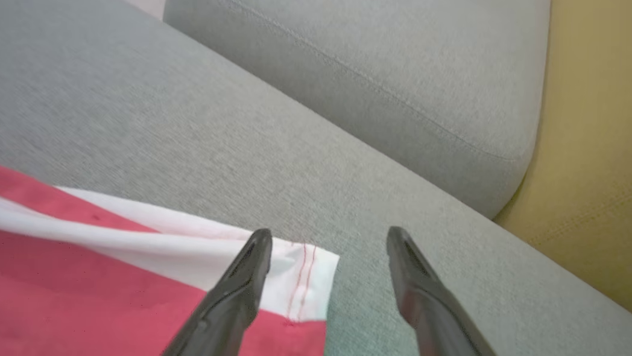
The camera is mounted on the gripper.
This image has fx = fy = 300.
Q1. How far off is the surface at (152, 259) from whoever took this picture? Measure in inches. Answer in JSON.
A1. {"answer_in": 6.5}

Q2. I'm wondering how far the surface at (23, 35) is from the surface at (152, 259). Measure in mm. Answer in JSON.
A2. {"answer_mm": 249}

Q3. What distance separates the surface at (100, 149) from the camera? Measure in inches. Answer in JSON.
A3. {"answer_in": 8.2}

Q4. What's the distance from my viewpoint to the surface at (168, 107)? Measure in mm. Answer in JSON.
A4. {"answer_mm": 246}

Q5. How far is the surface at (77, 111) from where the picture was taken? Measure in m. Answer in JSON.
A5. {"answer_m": 0.221}

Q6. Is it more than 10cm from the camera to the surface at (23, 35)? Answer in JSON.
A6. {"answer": true}

